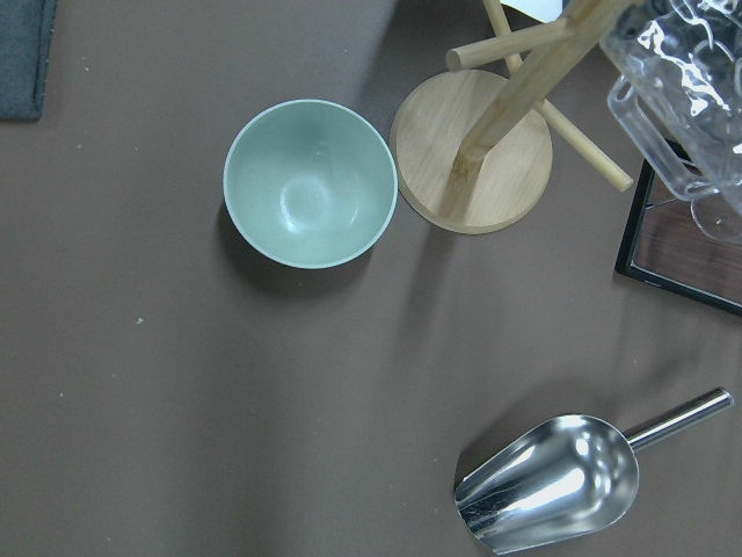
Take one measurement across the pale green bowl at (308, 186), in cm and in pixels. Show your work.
Physical span: about 13.5 cm
Edge pixels: (222, 184), (397, 184)
Apparent span = 397 - 222 = 175 px
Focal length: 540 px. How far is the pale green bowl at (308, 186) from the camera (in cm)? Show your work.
Depth = focal length * physical span / apparent span = 540 * 13.5 / 175 = 41.7 cm
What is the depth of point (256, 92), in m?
0.475
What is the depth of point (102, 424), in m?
0.434
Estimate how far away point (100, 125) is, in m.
0.456
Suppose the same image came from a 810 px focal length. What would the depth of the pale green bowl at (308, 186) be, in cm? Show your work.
Depth = focal length * physical span / apparent span = 810 * 13.5 / 175 = 62.5 cm
